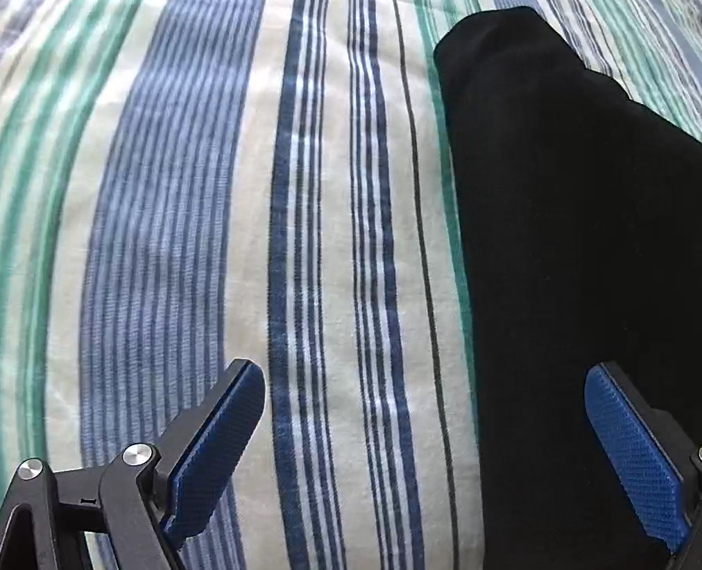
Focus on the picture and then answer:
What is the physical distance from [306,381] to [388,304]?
0.137 feet

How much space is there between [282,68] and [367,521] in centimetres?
18.4

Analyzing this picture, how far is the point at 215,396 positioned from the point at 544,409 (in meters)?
0.106

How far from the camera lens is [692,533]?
42 mm

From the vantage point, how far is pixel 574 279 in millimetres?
142

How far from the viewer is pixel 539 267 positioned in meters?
0.143

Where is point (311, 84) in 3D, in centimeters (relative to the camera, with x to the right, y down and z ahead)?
(-2.0, -8.8, 17.6)

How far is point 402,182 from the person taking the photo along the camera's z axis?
0.174m

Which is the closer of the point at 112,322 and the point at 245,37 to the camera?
the point at 112,322

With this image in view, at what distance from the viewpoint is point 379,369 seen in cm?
14.9

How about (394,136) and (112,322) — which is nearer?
(112,322)

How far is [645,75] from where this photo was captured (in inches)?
11.34

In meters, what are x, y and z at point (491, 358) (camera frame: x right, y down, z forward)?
(0.049, 0.027, 0.147)

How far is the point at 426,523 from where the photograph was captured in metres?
0.135

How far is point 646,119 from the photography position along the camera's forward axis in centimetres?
16.0

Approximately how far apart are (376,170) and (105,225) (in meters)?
0.109

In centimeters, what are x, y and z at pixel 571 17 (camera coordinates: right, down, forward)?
(18.1, -22.8, 27.8)

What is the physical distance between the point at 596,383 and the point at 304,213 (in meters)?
0.113

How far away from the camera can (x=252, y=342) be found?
0.458 feet
